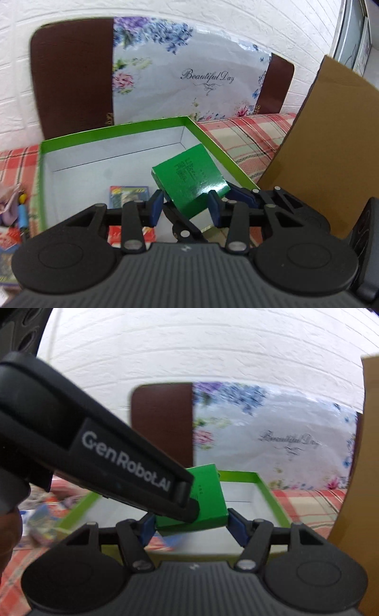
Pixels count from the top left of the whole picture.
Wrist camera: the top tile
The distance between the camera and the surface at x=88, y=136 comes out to 9.8 inches.
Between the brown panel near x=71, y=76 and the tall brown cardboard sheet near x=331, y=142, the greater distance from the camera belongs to the brown panel.
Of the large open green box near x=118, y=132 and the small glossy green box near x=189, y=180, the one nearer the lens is the small glossy green box.
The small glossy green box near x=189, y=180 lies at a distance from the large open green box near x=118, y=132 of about 7.2 inches.
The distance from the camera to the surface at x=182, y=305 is 1.4 inches.
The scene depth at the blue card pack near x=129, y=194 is 9.3 inches.
